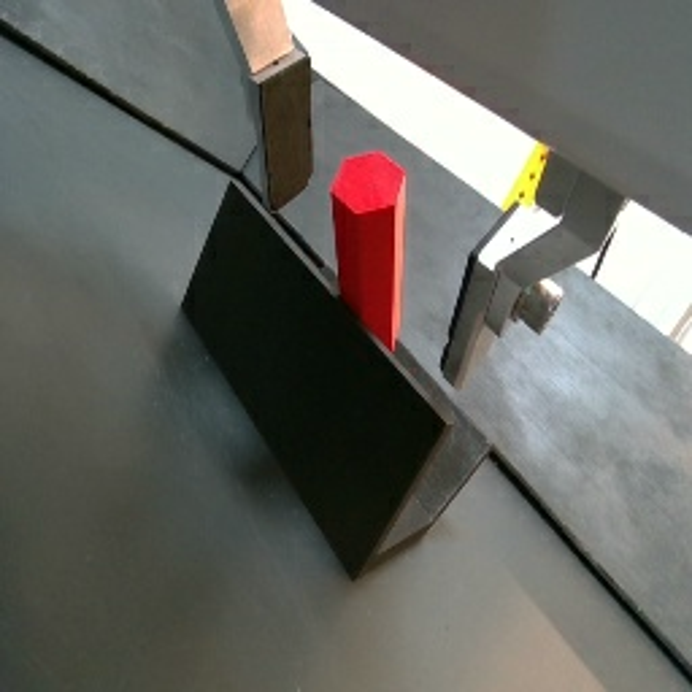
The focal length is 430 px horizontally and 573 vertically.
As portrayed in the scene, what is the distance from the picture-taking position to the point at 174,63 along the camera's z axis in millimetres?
436

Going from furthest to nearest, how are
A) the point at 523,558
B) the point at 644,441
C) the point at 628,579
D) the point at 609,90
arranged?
the point at 644,441 > the point at 628,579 > the point at 523,558 > the point at 609,90

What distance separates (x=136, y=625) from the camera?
8.3 cm

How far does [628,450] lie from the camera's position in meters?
0.330

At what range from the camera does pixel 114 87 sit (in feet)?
1.254

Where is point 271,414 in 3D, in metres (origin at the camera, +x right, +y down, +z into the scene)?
(-0.024, 0.018, 0.157)

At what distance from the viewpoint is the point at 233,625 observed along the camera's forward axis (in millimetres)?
96

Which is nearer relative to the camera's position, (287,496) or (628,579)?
(287,496)

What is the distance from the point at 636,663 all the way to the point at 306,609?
8.60 inches

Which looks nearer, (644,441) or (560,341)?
(644,441)

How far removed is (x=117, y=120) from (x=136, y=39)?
0.086m

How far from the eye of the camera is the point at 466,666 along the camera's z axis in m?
0.137

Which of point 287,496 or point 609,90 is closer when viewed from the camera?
point 609,90

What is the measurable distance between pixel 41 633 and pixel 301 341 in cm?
9.6

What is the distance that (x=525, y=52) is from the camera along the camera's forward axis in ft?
0.215

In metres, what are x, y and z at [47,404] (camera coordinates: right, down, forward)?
(-0.074, 0.011, 0.107)

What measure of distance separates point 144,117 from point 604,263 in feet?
1.677

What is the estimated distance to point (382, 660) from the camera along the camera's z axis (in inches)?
4.58

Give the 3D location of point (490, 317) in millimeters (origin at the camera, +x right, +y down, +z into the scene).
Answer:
(39, -6, 107)

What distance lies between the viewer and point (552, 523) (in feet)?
1.023

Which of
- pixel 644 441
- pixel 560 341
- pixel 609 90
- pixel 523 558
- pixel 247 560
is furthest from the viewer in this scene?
pixel 560 341

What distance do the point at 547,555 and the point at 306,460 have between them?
0.196 metres

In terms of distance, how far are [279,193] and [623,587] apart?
300 mm
